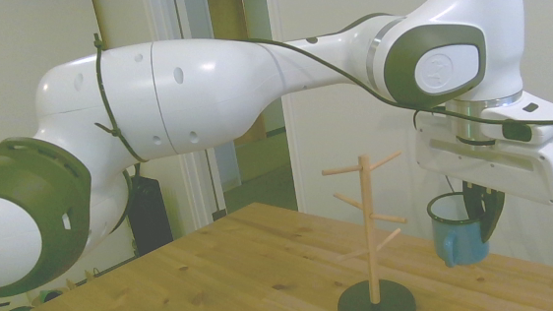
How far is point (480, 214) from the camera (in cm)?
52.9
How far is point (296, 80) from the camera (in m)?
0.470
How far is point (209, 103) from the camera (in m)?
0.338
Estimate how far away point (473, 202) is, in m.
0.530
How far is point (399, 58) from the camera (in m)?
0.378
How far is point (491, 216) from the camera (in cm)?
51.5
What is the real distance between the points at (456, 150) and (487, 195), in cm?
7.2
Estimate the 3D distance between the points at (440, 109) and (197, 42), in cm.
32.5
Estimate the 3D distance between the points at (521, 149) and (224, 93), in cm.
32.5
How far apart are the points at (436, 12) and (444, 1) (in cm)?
1.5
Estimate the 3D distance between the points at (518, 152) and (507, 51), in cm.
11.6
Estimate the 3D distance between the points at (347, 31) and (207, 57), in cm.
21.4
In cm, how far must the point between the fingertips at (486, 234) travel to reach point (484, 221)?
3.2
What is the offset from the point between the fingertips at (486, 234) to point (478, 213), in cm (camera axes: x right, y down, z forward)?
-1.9, -3.3, -1.8
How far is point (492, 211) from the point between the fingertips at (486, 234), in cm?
5.5
